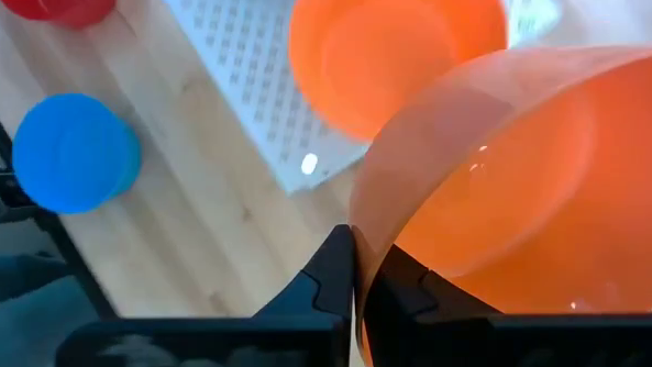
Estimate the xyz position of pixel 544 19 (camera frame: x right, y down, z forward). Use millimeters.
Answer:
(143, -107, 231)

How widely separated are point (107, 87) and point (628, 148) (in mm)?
452

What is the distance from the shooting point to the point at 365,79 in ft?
0.726

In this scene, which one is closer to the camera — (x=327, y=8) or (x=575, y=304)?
(x=575, y=304)

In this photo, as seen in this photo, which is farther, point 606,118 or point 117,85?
point 117,85

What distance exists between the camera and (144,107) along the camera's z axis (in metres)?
0.392

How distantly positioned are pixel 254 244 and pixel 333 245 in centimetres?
30.6

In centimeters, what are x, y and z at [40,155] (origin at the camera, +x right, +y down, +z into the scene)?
(-29.8, -2.9, 37.0)

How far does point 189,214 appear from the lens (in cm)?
38.7

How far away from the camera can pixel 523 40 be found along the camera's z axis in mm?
232

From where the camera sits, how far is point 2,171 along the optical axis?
36.9 cm

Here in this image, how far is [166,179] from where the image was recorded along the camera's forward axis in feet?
1.277

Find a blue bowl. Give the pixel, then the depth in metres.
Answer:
[75, 151], 0.390 metres

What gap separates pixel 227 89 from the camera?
9.73 inches

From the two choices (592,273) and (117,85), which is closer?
(592,273)

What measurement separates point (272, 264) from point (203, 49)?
0.730 ft

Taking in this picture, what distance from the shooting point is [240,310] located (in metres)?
0.382

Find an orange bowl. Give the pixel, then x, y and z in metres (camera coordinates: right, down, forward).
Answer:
(494, 197), at (0.065, 0.005, 0.137)

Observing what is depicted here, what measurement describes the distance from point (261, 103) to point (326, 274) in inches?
7.57
